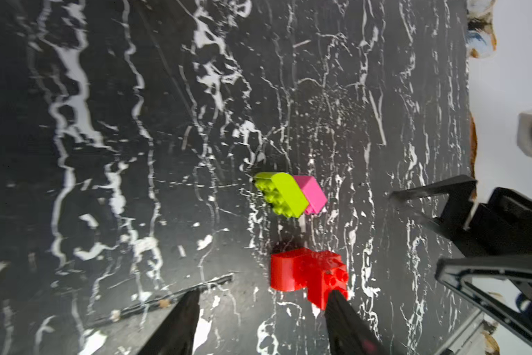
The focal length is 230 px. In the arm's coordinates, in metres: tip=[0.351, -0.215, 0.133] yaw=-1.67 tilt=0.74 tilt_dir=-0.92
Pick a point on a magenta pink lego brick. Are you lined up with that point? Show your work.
Magenta pink lego brick: pixel (310, 187)
Spot straight below the gripper: (184, 238)
Offset right in the image: about 0.112 m
Offset up in the image: about 0.038 m
Image right, in the arm's axes = (cos(yaw), sin(yaw)) = (cos(-1.67), sin(-1.67)) = (-0.099, -0.995)
Image up, in the arm's axes = (-sin(yaw), cos(yaw)) = (0.995, -0.099)
Move = offset right * image right + offset up * image up = 0.112 * (-0.099, -0.995) + 0.038 * (0.995, -0.099) = (0.027, -0.115) m
New position = tip + move = (0.351, -0.215) + (0.027, -0.115) = (0.378, -0.330) m
Distance to move = sqrt(0.027^2 + (-0.115)^2) = 0.118 m
Lined up (within 0.02 m)? 0.118 >= 0.02, so no
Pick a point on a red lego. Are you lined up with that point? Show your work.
Red lego: pixel (303, 268)
Spot straight below the gripper: (184, 238)
Offset right in the image: about 0.109 m
Offset up in the image: about -0.037 m
Image right, in the arm's axes = (cos(yaw), sin(yaw)) = (cos(-1.67), sin(-1.67)) = (-0.099, -0.995)
Image up, in the arm's axes = (-sin(yaw), cos(yaw)) = (0.995, -0.099)
Move = offset right * image right + offset up * image up = 0.109 * (-0.099, -0.995) + (-0.037) * (0.995, -0.099) = (-0.048, -0.105) m
New position = tip + move = (0.351, -0.215) + (-0.048, -0.105) = (0.303, -0.320) m
Distance to move = sqrt((-0.048)^2 + (-0.105)^2) = 0.115 m
Lined up (within 0.02 m)? 0.115 >= 0.02, so no
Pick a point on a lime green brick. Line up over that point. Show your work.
Lime green brick: pixel (277, 184)
Spot straight below the gripper: (184, 238)
Offset right in the image: about 0.073 m
Offset up in the image: about 0.041 m
Image right, in the arm's axes = (cos(yaw), sin(yaw)) = (cos(-1.67), sin(-1.67)) = (-0.099, -0.995)
Image up, in the arm's axes = (-sin(yaw), cos(yaw)) = (0.995, -0.099)
Move = offset right * image right + offset up * image up = 0.073 * (-0.099, -0.995) + 0.041 * (0.995, -0.099) = (0.034, -0.077) m
New position = tip + move = (0.351, -0.215) + (0.034, -0.077) = (0.385, -0.292) m
Distance to move = sqrt(0.034^2 + (-0.077)^2) = 0.084 m
Lined up already (within 0.02 m)? 0.084 >= 0.02, so no
